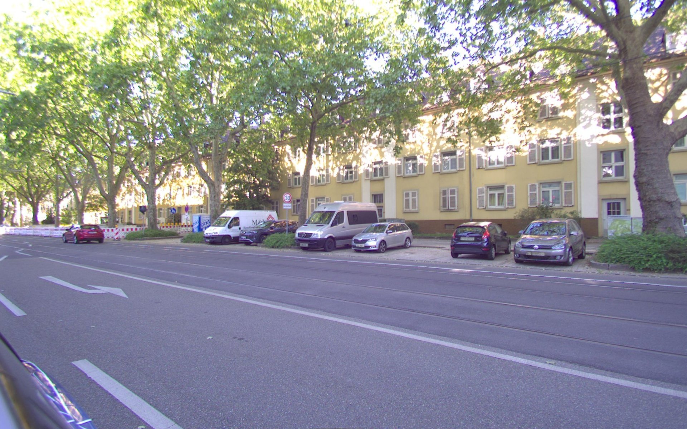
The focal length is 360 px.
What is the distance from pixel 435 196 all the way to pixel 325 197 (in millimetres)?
11675

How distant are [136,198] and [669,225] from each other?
6931 centimetres

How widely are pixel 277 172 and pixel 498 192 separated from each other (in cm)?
2231

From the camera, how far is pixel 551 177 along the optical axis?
23757 millimetres

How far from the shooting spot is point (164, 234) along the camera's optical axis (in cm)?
3439

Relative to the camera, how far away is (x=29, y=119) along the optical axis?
96.8 feet

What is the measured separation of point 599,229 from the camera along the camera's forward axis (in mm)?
21933

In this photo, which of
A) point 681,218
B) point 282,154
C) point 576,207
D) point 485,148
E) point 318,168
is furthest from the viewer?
point 282,154

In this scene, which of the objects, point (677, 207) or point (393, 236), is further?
point (393, 236)

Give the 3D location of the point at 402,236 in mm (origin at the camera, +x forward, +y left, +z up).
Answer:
(18895, -3409, -1195)

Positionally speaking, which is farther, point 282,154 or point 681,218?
point 282,154

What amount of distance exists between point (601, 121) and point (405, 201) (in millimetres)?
14225

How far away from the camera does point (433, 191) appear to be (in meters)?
29.0

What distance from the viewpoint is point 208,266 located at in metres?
11.9

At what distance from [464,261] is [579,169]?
1434 centimetres

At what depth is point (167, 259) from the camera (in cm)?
1425

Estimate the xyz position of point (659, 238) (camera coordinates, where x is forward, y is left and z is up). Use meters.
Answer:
(11.02, -9.93, -0.77)

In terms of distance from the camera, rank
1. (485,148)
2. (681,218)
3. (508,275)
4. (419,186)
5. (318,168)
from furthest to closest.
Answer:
(318,168) > (419,186) > (485,148) > (681,218) > (508,275)

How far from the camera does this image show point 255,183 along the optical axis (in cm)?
3817

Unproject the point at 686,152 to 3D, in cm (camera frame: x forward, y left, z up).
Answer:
(1970, -1920, 325)

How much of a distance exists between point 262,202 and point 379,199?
526 inches

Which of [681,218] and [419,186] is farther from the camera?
[419,186]

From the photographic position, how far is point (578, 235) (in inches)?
512
